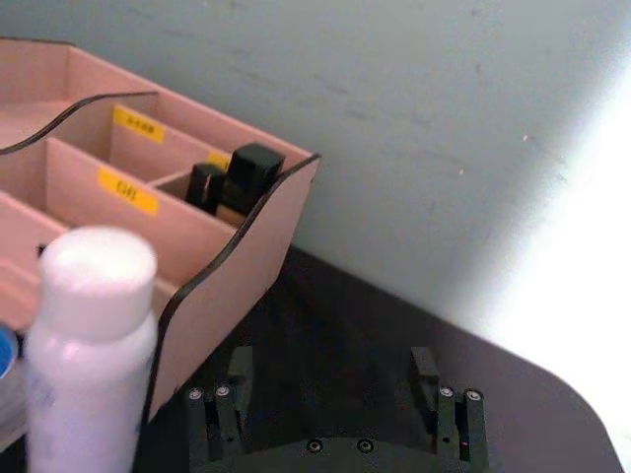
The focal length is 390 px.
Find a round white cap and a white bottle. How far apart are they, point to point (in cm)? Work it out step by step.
Round white cap: pixel (97, 268), depth ~ 12.4 cm
White bottle: pixel (91, 339), depth ~ 12.8 cm
Gap in the image plane ~ 2.4 cm
Depth gap = 12.8 - 12.4 = 0.4 cm
Straight-line distance = sqrt(gap in the image plane**2 + depth gap**2) = sqrt(2.4**2 + 0.4**2) = 2.4 cm
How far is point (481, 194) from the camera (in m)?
0.388
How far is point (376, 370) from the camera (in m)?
0.334
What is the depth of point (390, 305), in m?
0.423
